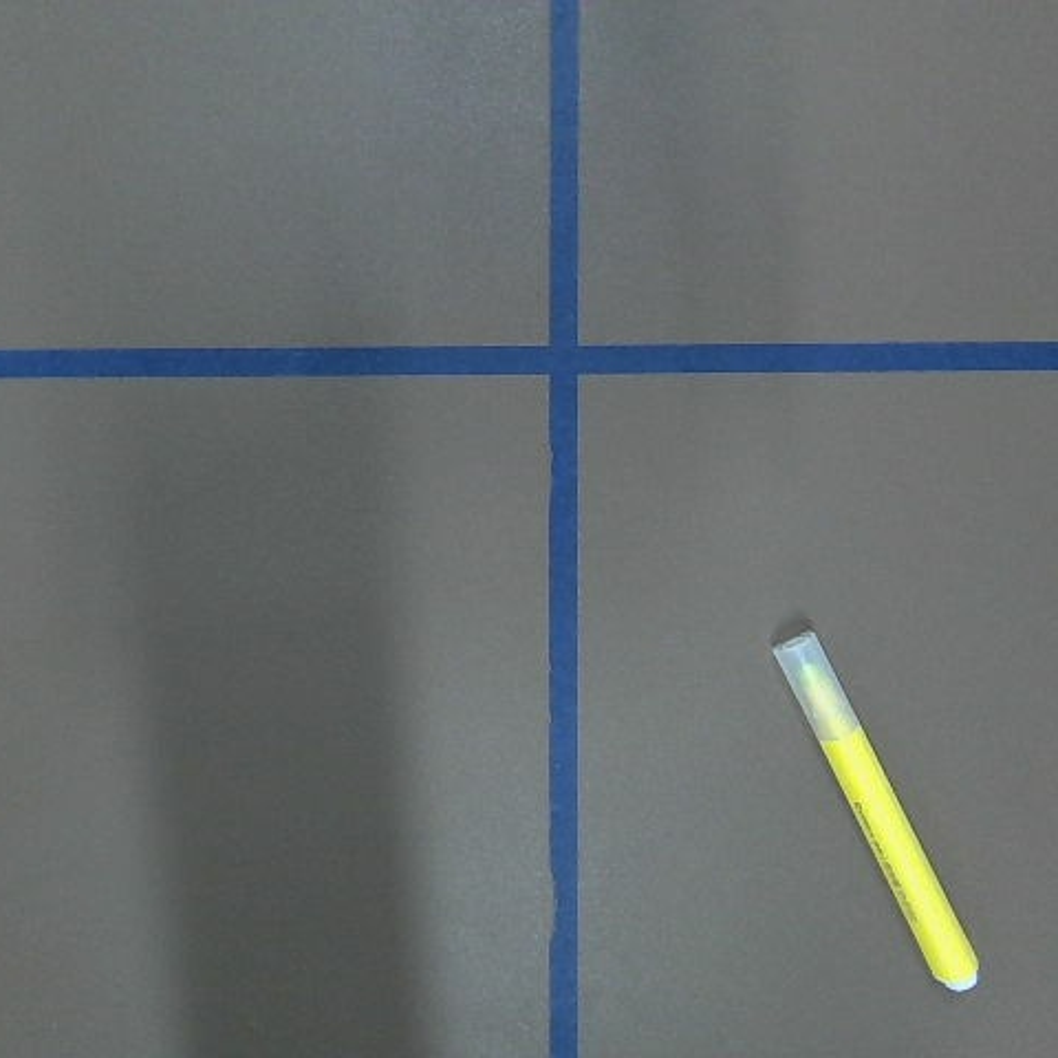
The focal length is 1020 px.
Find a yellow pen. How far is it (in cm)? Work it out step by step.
Location: (948, 953)
Opposite edges: (791, 637), (966, 988)
Apparent size = √((966 − 791)² + (988 − 637)²) = 392 px
Physical size ≈ 13.7 cm
Distance = focal length × physical size ÷ apparent size = 1020 × 13.7 ÷ 392 = 35.6 cm
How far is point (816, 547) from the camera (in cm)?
36.0
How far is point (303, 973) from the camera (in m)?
0.369
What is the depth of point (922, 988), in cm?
36.5
